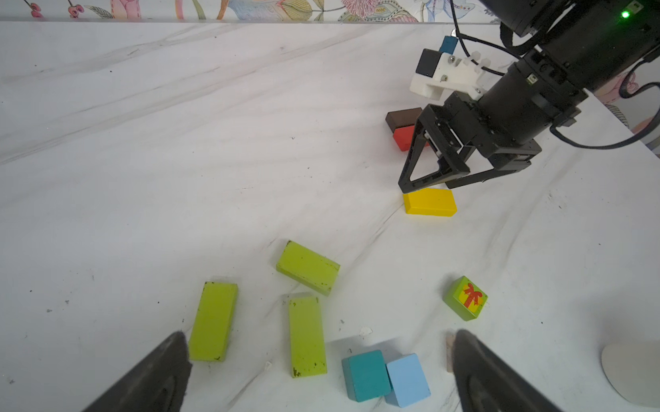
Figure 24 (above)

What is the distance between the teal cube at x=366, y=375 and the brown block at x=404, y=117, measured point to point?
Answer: about 322 mm
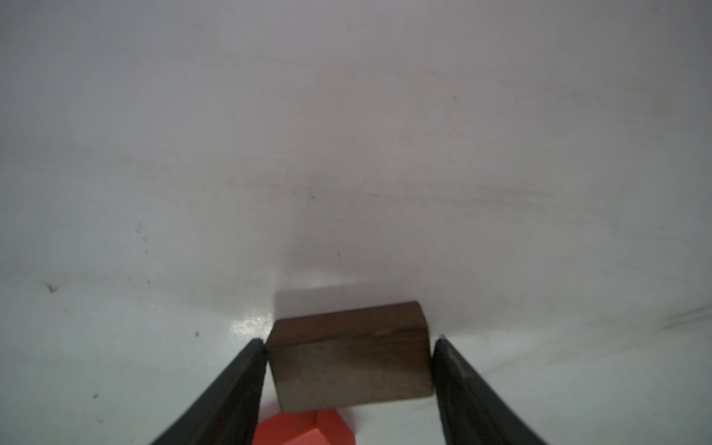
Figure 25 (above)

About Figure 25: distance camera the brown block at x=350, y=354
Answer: about 88 mm
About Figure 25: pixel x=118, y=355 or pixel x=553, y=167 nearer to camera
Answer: pixel x=553, y=167
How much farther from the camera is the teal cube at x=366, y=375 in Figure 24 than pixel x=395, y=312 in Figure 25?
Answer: 130 mm
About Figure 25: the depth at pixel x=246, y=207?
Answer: about 94 mm
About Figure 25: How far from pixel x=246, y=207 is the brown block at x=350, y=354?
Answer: about 63 mm
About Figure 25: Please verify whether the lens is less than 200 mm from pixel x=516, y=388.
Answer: yes
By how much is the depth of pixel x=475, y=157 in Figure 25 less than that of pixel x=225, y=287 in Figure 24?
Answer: 166 mm
